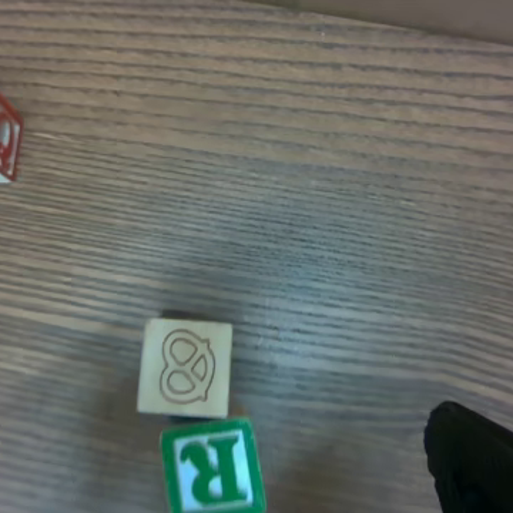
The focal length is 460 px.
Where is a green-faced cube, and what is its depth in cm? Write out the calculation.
Pixel: (213, 470)
Opposite edges: (165, 477), (258, 464)
Span in the image = sqrt((258 - 165)^2 + (477 - 464)^2) = 94 px
Physical span ≈ 2.9 cm
Depth = focal length * physical span / span in the image = 460 * 2.9 / 94 = 14.2 cm
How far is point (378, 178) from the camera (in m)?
0.193
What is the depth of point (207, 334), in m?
0.152
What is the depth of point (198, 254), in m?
0.188
